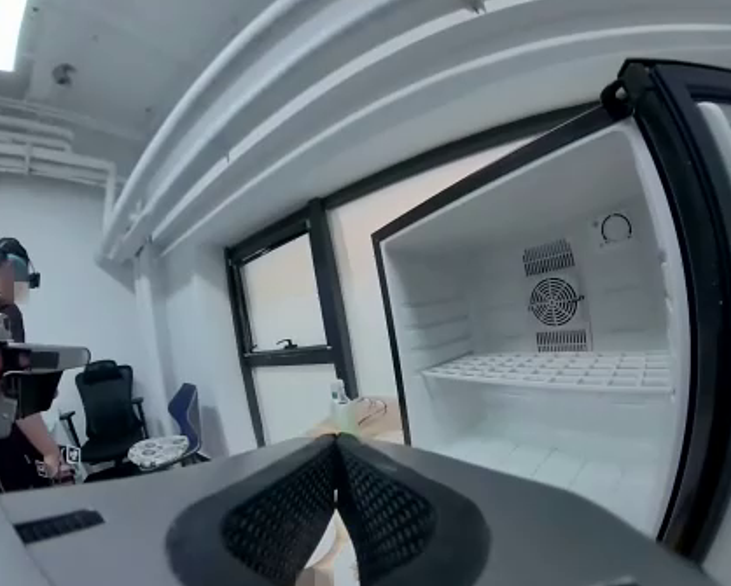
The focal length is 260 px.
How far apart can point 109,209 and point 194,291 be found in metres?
1.027

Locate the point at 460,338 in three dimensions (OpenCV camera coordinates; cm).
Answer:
(19.1, 8.9, 51.2)

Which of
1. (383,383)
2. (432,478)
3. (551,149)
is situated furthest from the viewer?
(383,383)

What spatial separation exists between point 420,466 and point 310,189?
144.4 cm

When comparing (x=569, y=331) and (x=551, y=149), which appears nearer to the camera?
(x=551, y=149)

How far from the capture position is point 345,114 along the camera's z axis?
3.583 ft

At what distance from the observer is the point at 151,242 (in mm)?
1817

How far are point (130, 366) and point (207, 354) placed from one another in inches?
35.46

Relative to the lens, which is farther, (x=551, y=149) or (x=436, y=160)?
(x=436, y=160)

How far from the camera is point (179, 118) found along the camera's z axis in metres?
0.807

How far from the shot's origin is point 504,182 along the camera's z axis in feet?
0.862

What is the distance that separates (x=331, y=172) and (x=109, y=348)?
7.483 ft

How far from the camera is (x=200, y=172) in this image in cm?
119.4

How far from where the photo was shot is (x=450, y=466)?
0.250 ft

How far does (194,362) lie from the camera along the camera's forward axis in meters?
1.709

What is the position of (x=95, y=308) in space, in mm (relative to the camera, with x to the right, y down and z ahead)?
(-2258, 110, 1571)

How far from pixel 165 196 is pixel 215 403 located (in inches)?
55.80

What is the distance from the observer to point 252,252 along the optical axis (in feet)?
5.727

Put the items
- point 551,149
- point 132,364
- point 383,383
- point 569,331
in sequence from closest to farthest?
point 551,149, point 569,331, point 383,383, point 132,364

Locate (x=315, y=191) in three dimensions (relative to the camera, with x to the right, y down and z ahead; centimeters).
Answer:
(-26.5, -55.7, 137.8)

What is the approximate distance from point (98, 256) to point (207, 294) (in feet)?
4.033

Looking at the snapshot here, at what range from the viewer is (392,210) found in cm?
131.1

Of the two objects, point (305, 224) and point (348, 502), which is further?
point (305, 224)
